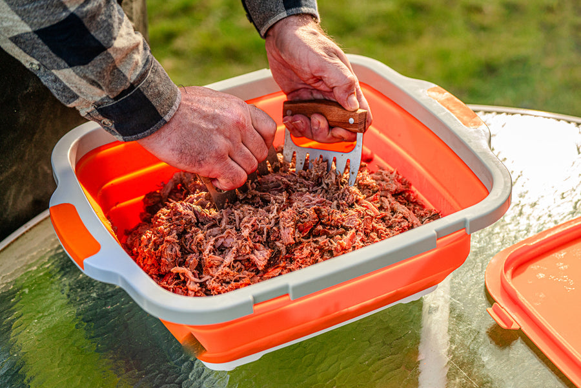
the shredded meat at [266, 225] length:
34.6 cm
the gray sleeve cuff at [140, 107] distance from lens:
78.9 cm
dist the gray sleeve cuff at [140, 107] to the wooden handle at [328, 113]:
24.8 cm
